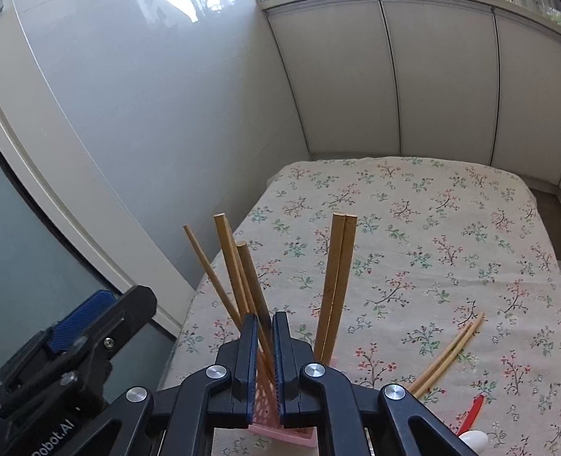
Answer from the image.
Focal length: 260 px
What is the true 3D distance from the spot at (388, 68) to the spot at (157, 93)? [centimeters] About 73 centimeters.
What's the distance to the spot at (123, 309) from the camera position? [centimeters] Its depth is about 10 centimeters.
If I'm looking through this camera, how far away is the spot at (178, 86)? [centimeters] It's roughly 45 centimeters from the lens.
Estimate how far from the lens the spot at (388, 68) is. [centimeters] The camera is 71 centimeters from the spot at (388, 68).
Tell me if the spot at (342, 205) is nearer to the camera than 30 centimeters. No
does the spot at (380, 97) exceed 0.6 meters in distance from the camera Yes
